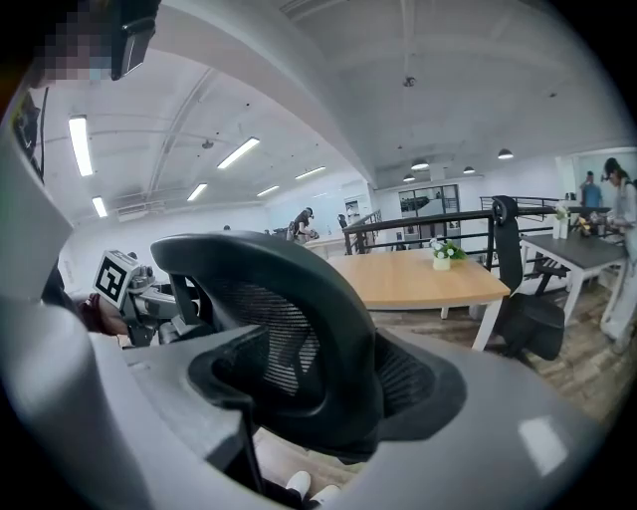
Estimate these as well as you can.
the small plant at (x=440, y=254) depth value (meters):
0.73
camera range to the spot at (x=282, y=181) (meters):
6.01
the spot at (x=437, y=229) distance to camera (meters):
7.00
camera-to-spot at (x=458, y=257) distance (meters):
0.85
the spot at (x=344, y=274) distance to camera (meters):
1.10
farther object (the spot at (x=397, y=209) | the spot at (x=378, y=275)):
spot at (x=397, y=209)
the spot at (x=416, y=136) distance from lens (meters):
3.48
